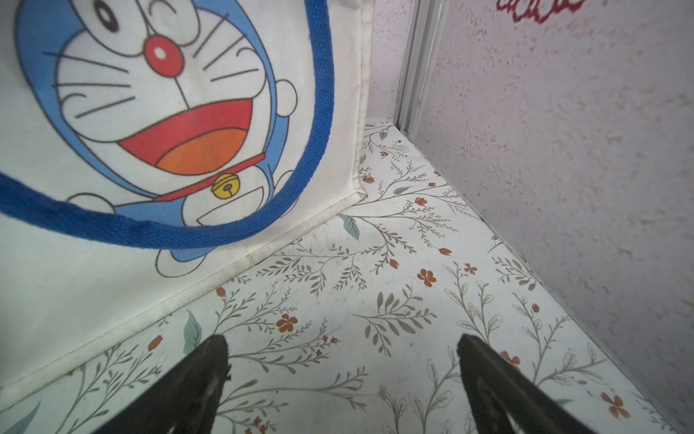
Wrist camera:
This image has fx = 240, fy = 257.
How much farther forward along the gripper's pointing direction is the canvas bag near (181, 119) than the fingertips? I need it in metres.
0.083 m
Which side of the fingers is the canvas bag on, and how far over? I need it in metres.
left: 0.094 m
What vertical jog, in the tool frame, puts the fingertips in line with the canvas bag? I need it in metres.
up: 0.070 m
